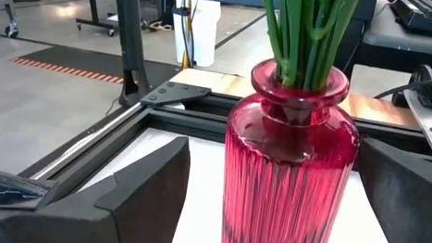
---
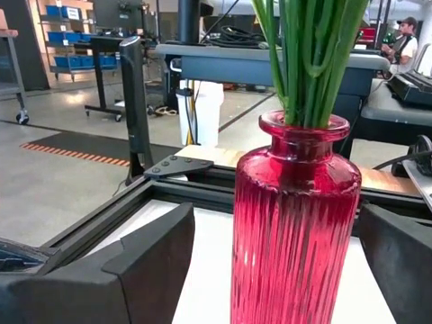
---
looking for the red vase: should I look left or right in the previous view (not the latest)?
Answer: Right
